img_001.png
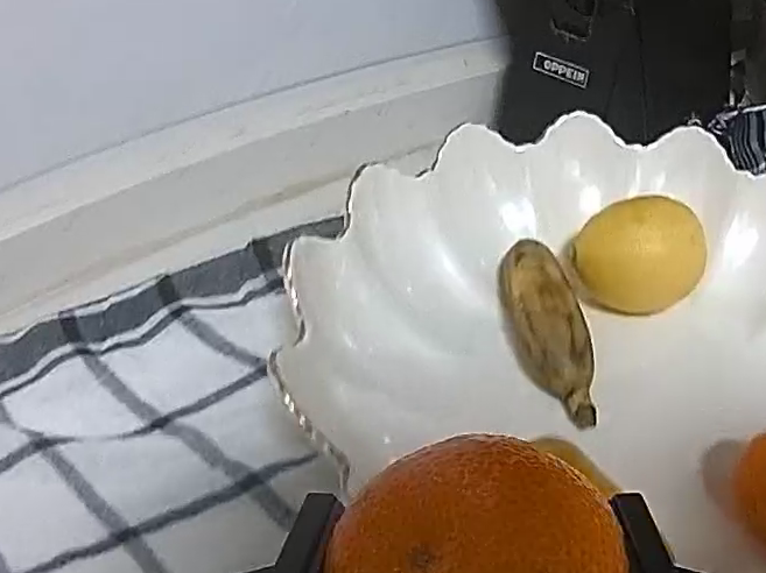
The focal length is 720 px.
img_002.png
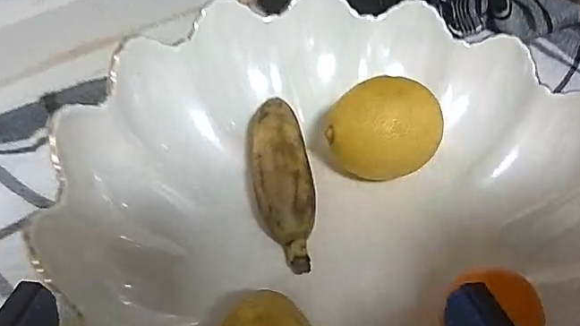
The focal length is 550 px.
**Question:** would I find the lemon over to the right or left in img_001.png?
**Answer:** right

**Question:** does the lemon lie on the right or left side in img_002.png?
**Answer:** right

